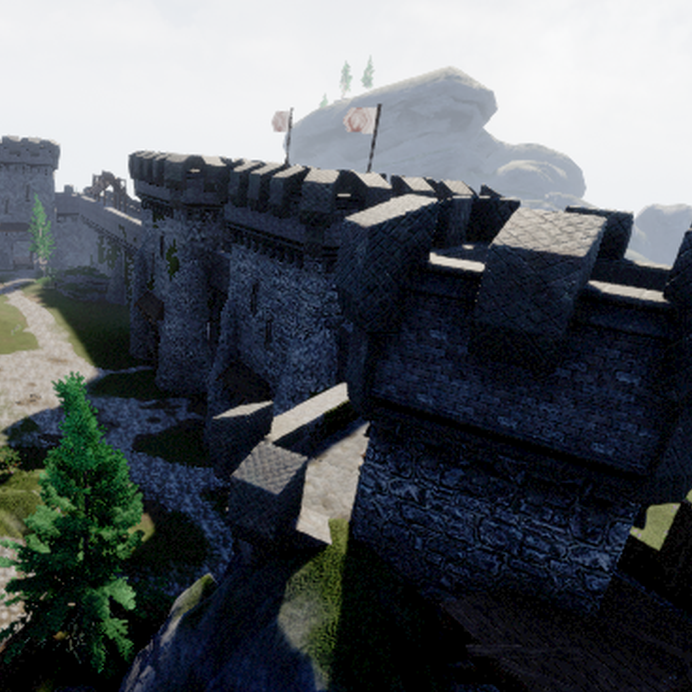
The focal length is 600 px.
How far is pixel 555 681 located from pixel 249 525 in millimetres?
7025

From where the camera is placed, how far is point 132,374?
4988cm

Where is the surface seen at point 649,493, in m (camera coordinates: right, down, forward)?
(4.71, 2.40, 10.06)

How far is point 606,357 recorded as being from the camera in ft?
32.9

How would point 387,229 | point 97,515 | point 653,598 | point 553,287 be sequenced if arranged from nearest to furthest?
point 553,287 → point 387,229 → point 653,598 → point 97,515

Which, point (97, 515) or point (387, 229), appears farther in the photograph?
point (97, 515)

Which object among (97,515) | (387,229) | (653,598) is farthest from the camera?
(97,515)

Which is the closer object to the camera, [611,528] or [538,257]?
[538,257]

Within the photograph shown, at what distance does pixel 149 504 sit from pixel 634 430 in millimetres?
26964

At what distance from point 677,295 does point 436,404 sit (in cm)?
392

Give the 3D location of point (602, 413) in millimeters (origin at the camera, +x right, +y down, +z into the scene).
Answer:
(3974, 1163, 10180)

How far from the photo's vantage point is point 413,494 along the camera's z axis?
12.4m

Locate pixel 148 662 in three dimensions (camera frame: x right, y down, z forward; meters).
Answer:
(-5.43, 8.73, 14.94)

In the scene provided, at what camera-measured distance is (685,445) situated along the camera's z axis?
9803 mm

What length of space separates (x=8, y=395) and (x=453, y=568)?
39.6 metres

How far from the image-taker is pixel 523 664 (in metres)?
9.80

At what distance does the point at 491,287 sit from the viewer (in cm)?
1010

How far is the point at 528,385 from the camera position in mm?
10601

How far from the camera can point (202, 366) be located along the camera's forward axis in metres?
48.3

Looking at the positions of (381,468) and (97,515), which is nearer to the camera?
(381,468)

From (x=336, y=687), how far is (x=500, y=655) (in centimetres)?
296

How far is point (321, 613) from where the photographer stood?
38.0 feet

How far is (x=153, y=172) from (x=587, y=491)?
140 feet
